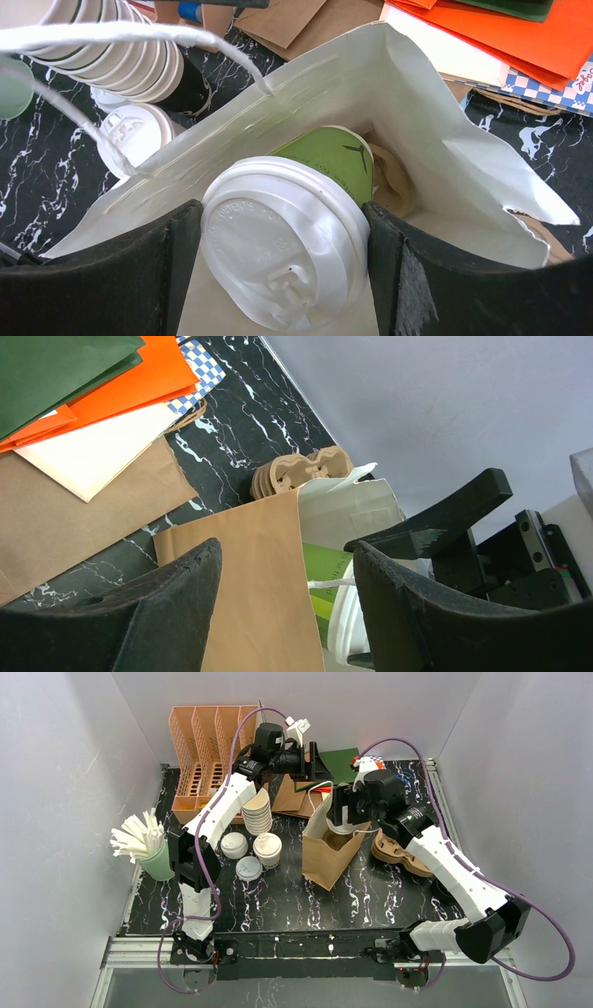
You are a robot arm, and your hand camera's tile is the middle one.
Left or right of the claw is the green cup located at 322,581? right
